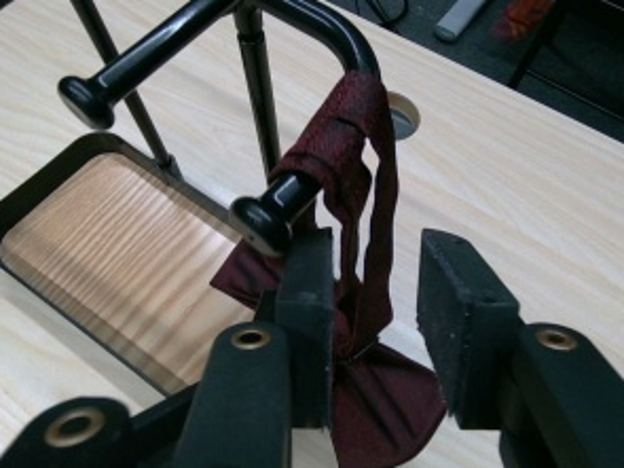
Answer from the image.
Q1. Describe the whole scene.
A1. A black stand with rounded-end bars and a wood-look tray base sits on a pale wood-grain table. A dark red piece of fabric, resembling a necktie, hangs from one of the bars, and a black gripper reaches in from the bottom of the view. Dark flooring is visible beyond the table's edge.

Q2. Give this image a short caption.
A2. Gripper near a hanging dark red tie

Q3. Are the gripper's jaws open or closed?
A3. Open

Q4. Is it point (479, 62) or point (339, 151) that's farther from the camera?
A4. point (479, 62)

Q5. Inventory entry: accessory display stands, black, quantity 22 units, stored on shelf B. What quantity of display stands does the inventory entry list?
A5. 22 units

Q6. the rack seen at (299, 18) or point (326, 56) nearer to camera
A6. rack seen at (299, 18)

